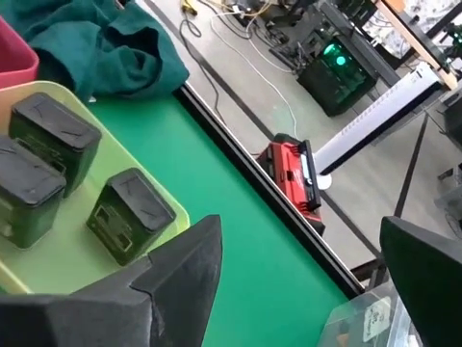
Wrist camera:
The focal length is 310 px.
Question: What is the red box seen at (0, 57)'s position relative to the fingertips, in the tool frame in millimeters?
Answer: left by 278, up by 57, forward by 223

